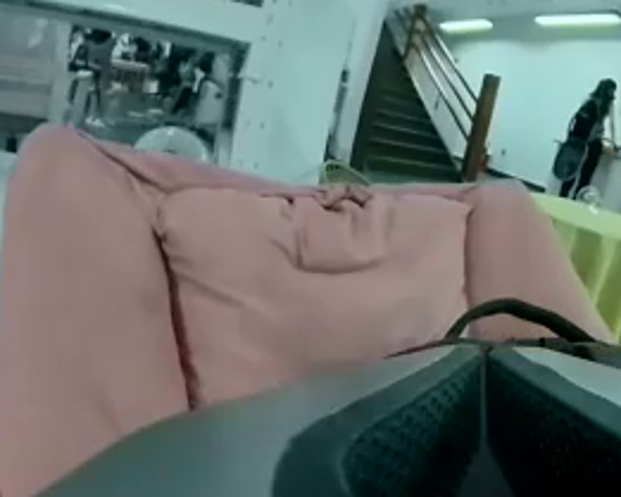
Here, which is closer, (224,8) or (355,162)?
(224,8)

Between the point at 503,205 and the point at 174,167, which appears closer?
the point at 174,167

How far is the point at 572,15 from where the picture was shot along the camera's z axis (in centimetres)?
268.8

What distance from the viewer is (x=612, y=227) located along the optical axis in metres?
0.923

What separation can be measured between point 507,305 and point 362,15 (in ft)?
10.689

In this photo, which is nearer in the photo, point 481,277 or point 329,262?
point 329,262

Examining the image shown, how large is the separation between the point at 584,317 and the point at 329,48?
0.903 m

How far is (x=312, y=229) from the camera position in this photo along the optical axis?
0.387m

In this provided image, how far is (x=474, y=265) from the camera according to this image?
472 mm

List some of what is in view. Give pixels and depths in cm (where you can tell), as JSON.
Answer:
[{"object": "pink chair", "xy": [262, 279], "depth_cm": 36.3}, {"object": "handle", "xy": [519, 319]}]

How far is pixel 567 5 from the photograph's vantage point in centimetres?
285.6

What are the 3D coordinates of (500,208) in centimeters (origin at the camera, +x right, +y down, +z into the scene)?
(27.4, -5.4, 47.9)

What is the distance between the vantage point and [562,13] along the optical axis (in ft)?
9.564

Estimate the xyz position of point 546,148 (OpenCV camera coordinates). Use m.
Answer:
(2.843, -1.202, 3.669)

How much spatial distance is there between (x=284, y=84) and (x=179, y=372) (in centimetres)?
80.5

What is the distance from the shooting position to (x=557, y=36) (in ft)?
10.682

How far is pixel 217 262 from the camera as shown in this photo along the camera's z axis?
35.4cm

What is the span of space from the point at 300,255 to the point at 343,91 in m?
3.005
